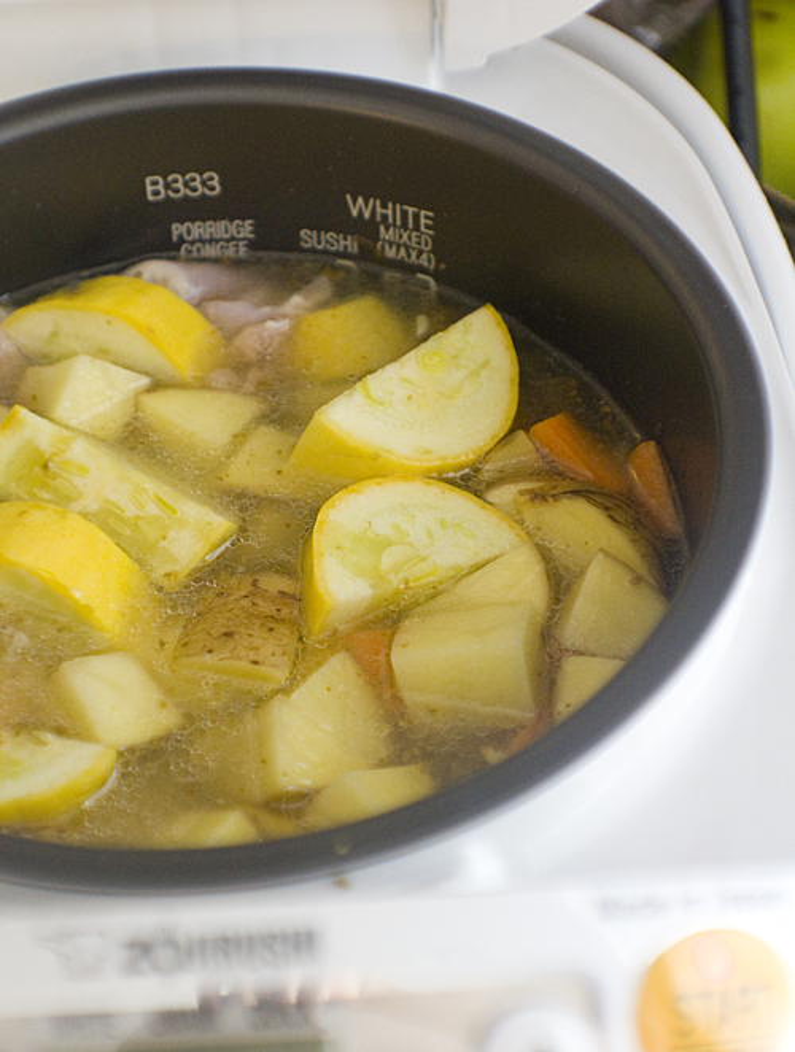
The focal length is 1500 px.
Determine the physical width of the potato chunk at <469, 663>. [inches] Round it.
1 inch
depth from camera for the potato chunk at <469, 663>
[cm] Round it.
26 centimeters
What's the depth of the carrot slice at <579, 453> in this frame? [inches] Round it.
12 inches
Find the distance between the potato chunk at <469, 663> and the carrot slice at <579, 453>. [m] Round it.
0.07 meters
